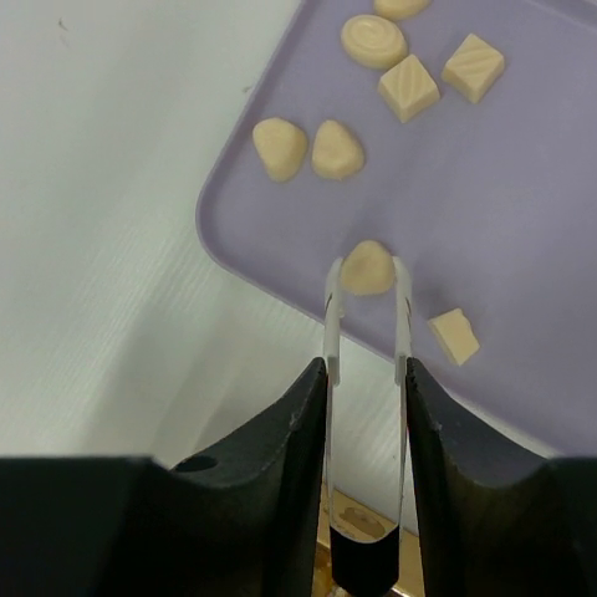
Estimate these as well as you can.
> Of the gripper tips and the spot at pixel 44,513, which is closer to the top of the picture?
The gripper tips are nearer the top of the picture than the spot at pixel 44,513.
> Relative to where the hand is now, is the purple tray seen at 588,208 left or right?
That's right.
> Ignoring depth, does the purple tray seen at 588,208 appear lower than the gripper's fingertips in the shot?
No.
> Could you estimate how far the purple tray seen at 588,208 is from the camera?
The camera is 26 cm from the purple tray seen at 588,208.
